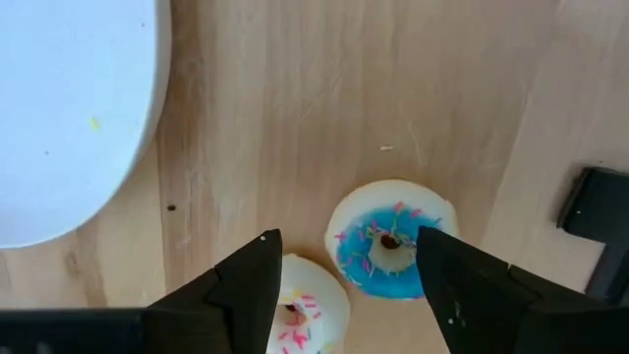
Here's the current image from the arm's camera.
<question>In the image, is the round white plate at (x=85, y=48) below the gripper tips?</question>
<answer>No.</answer>
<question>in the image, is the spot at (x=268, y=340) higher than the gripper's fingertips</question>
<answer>No.</answer>
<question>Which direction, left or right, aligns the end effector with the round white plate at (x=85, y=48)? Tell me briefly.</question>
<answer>left</answer>
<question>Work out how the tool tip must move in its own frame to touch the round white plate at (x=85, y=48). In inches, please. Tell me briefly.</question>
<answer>Shift 4.1in left, 2.4in up and 1.6in forward.</answer>
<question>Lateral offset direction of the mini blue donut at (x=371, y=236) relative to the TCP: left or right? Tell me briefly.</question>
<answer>Right, I think.</answer>
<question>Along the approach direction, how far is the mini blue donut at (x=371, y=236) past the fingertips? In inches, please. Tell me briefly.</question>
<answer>Roughly 0.5in ahead of the tips.</answer>
